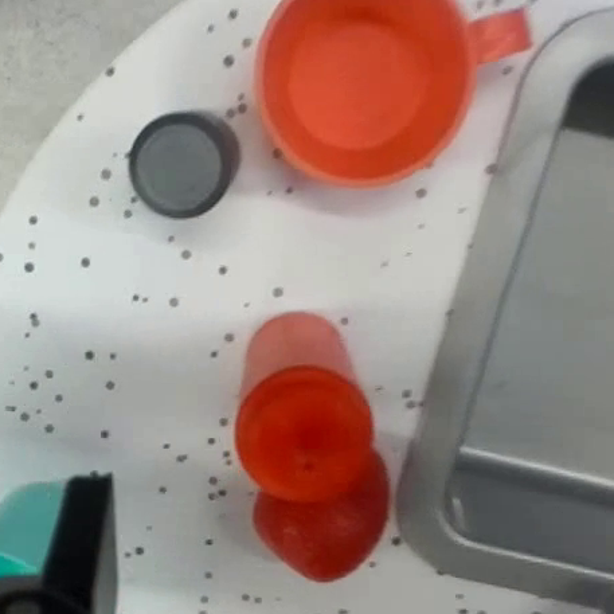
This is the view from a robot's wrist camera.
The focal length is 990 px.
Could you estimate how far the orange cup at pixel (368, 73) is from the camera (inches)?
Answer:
Around 11.6 in
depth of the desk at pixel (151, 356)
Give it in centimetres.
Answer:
Around 33.1 cm
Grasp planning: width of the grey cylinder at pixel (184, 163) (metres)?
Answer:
Around 0.029 m
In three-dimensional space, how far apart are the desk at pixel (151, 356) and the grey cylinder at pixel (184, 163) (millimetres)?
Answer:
Around 87 mm
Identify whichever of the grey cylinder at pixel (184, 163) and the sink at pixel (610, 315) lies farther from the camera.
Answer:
The sink
